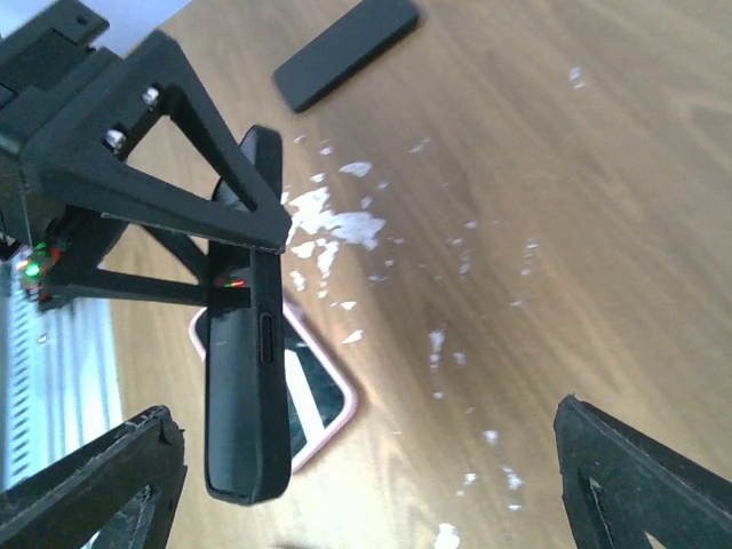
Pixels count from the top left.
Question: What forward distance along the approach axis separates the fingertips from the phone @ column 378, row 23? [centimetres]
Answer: about 40.4 cm

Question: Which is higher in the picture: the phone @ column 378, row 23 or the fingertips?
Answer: the phone @ column 378, row 23

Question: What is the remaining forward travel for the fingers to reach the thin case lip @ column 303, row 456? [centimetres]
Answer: about 13.2 cm

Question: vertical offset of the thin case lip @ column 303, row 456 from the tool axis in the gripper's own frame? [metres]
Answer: down 0.156 m

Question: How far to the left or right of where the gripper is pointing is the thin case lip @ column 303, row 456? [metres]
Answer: left 0.041 m

